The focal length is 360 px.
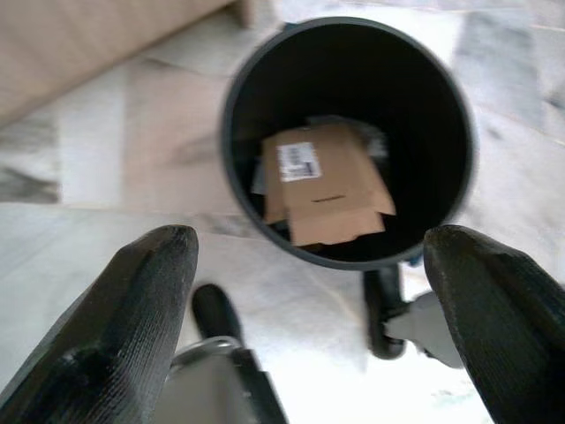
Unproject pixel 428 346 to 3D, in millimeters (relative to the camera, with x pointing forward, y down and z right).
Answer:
(461, 167, 183)

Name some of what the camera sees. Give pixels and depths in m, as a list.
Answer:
- cardboard box [321,180]: 0.479 m

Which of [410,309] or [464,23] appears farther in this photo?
[464,23]

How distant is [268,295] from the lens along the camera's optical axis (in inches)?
24.89

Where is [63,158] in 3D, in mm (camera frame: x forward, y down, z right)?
(631, -103, -394)

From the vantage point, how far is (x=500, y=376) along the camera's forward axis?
6.9 centimetres

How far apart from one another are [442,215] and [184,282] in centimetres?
38.4

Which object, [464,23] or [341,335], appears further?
[464,23]

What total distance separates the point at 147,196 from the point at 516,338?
0.643 m

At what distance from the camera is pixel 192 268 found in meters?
0.103

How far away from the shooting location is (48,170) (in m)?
0.627

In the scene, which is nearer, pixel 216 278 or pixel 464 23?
pixel 216 278

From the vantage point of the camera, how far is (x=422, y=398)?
0.634 metres

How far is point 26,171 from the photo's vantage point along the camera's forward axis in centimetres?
62.3

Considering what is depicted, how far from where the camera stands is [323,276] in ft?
2.118

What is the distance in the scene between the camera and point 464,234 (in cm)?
9.0

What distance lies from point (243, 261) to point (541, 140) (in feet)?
2.180

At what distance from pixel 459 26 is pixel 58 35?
2.452ft
